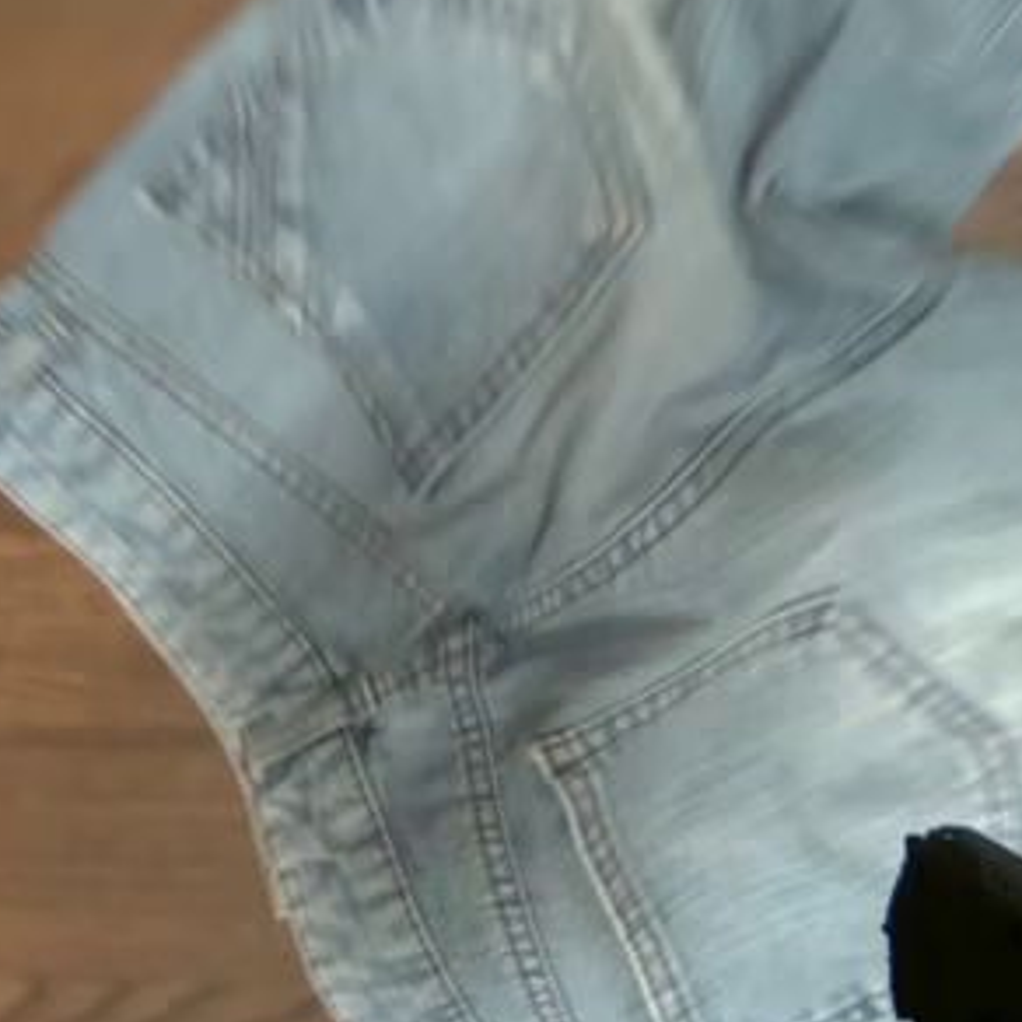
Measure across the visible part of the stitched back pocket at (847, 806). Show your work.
Actual span: about 13.2 cm
Edge pixels: (612, 919), (1003, 732)
Span in the image = sqrt((1003 - 612)^2 + (919 - 732)^2) = 433 px
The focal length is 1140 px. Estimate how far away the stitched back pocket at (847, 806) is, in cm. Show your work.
Distance = focal length * actual span / span in the image = 1140 * 13.2 / 433 = 34.8 cm
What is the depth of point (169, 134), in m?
0.37
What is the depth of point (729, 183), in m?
0.32
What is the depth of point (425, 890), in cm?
37.8
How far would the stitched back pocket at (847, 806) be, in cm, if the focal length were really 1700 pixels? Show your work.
Distance = focal length * actual span / span in the image = 1700 * 13.2 / 433 = 51.8 cm
